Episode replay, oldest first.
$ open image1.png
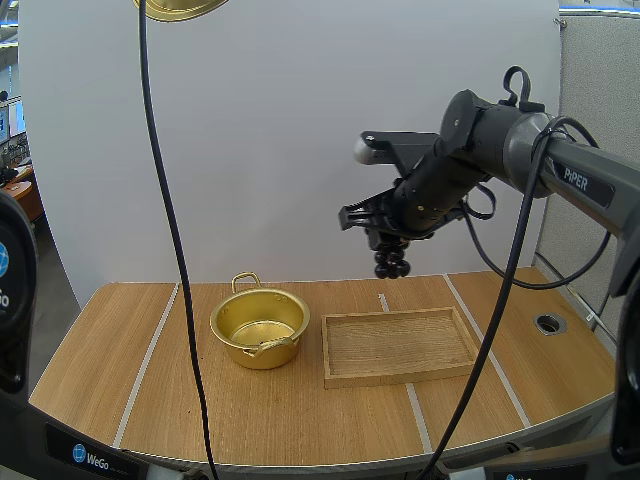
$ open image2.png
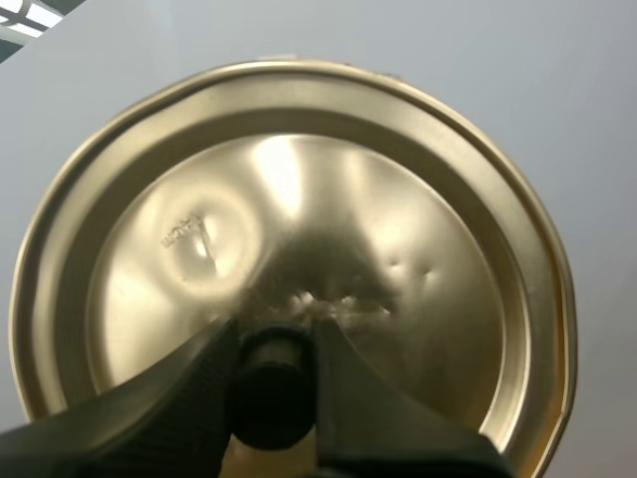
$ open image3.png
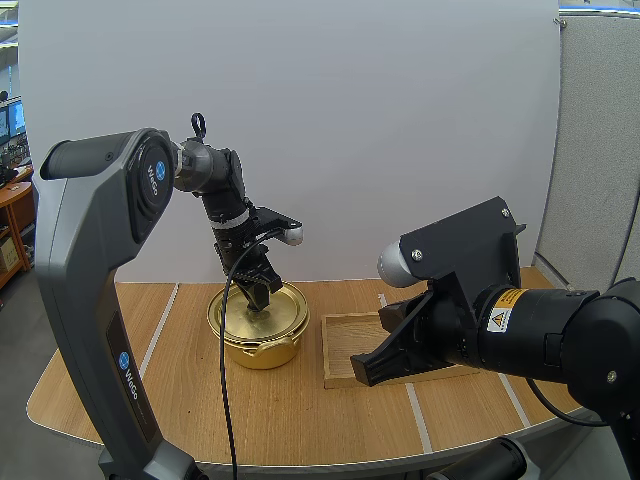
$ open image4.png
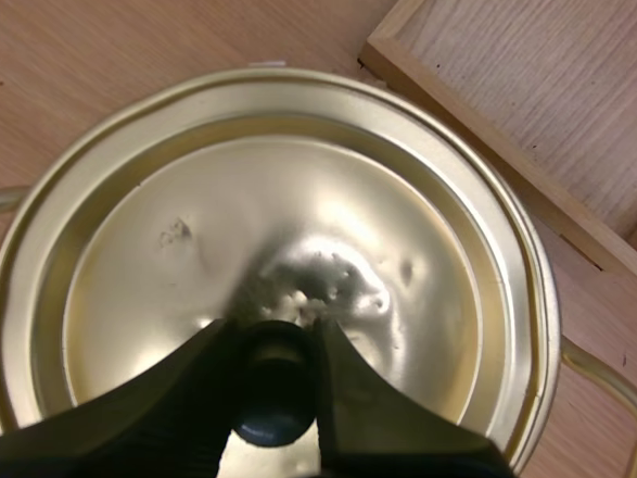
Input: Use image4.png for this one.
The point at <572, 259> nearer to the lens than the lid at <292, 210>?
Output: no
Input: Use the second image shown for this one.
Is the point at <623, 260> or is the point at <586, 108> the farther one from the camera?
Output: the point at <623, 260>
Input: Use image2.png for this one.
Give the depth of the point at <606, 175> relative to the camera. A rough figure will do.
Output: 392 millimetres
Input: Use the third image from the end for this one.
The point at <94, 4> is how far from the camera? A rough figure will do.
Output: 346 millimetres
